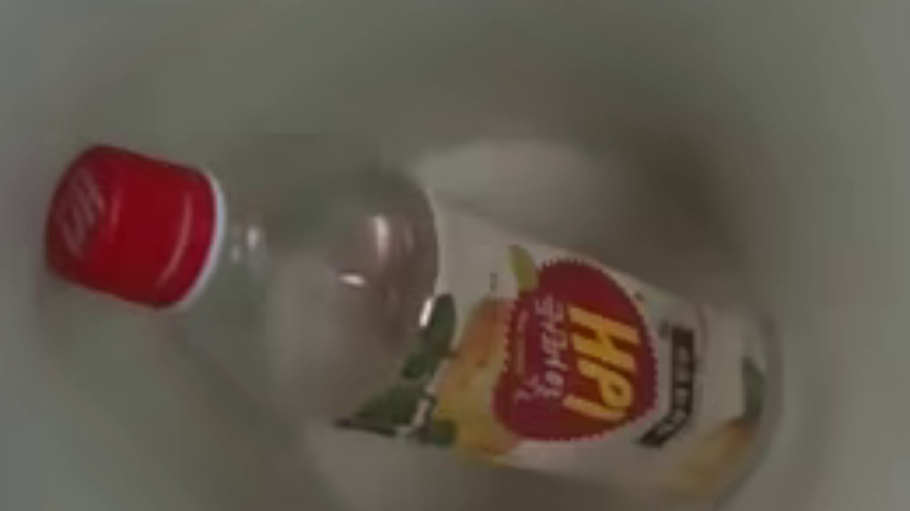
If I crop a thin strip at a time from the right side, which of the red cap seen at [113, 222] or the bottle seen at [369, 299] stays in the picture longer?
The red cap
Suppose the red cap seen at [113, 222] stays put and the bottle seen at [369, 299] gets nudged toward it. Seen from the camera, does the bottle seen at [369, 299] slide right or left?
Left
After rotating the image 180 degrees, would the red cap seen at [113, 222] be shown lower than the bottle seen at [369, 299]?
Yes
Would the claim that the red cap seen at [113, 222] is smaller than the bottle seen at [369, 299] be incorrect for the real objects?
No
